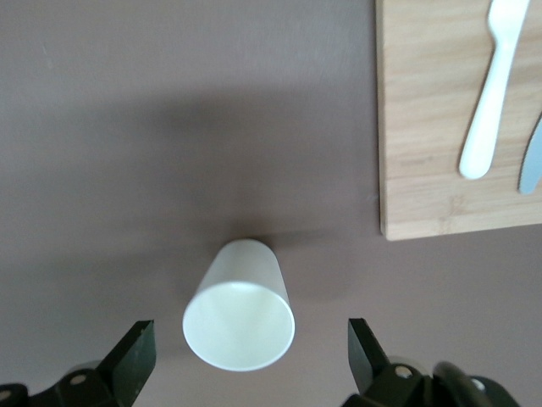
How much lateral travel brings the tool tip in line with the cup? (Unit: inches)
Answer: left by 0.6
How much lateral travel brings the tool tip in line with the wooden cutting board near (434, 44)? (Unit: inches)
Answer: right by 4.7
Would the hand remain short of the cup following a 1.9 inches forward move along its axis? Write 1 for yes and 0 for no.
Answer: 1
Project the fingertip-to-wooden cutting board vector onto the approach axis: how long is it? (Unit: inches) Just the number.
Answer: 2.9
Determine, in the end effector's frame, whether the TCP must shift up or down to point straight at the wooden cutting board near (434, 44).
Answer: up
